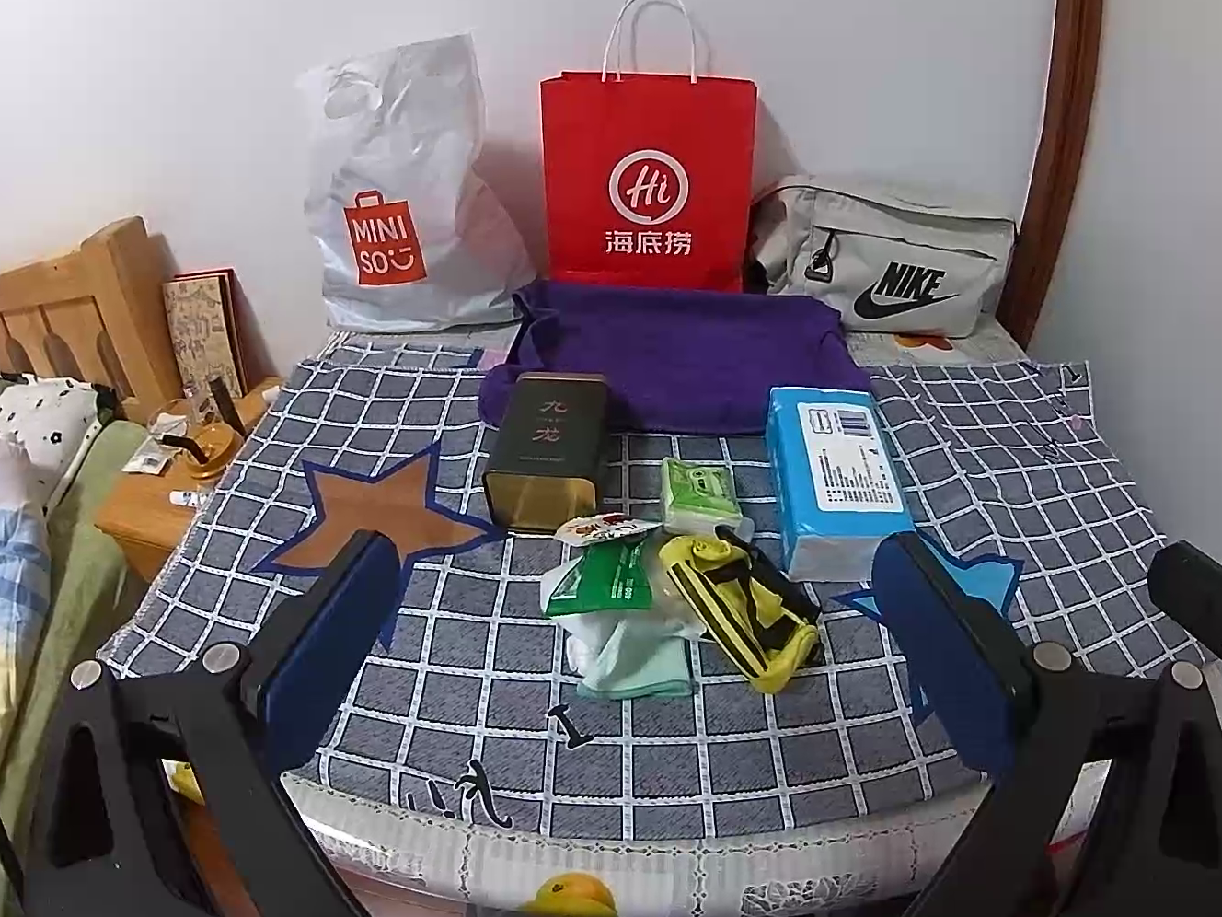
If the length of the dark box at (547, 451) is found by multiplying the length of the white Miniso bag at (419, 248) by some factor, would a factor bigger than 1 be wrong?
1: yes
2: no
1
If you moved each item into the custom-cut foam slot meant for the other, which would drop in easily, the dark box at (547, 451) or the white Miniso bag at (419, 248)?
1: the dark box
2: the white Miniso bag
1
